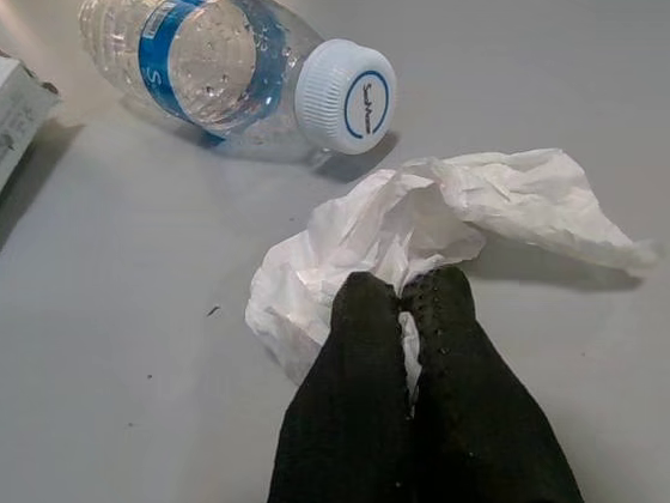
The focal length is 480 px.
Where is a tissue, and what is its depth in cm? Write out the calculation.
Position in the image: (418, 218)
Edges: (246, 307), (592, 192)
Span in pixels = √((592 - 246)² + (307 - 192)²) = 365 px
True span ≈ 8.5 cm
Depth = focal length × true span / span in pixels = 480 × 8.5 / 365 = 11.2 cm
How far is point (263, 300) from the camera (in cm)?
11.5
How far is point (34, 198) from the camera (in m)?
0.206
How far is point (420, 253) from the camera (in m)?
0.112
